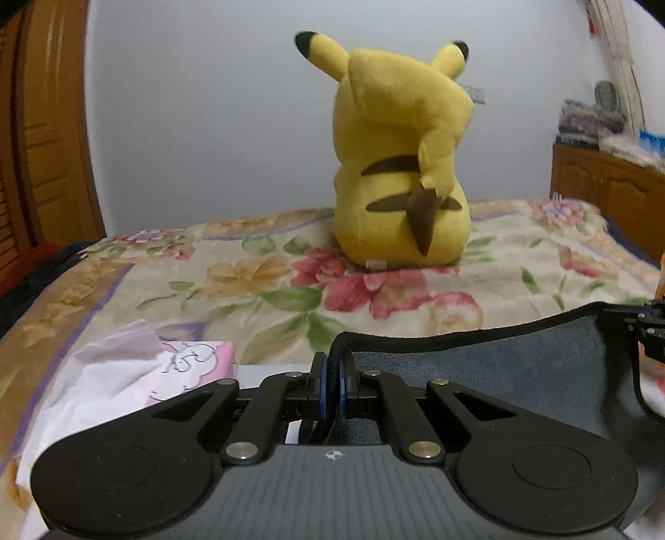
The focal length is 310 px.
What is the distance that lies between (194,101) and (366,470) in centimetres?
156.5

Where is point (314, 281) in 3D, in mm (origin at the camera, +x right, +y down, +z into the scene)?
(-33, -9, 469)

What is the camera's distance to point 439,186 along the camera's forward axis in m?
0.390

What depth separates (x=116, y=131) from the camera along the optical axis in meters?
1.132

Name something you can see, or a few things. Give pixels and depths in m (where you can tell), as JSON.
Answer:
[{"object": "yellow Pikachu plush", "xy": [398, 165], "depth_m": 0.426}, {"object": "wooden cabinet", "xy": [602, 187]}, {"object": "pink tissue box", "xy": [166, 369], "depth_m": 0.175}, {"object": "black hem", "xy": [478, 337]}, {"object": "floral bedspread", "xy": [249, 283], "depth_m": 0.466}]

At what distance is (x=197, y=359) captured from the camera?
190mm

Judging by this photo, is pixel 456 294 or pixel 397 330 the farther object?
pixel 456 294

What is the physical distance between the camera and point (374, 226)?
43.9 cm

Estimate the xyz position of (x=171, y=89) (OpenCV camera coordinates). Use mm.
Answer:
(-782, -938, 1089)

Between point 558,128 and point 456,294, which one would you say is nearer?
point 456,294

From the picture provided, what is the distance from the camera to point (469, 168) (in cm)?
141.5

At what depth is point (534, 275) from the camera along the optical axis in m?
0.441

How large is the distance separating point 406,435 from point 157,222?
5.542 feet

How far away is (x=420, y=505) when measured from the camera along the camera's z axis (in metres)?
0.043

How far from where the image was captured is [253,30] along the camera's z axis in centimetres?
100.5

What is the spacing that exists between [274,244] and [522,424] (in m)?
0.569

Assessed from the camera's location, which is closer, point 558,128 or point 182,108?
point 182,108

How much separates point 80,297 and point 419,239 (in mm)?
541
